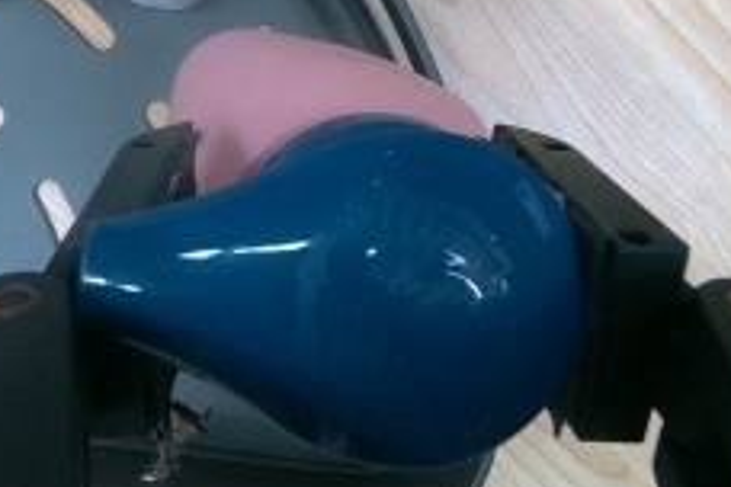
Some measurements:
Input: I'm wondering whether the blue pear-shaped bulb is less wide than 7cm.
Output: yes
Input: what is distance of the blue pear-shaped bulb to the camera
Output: Around 7.3cm.
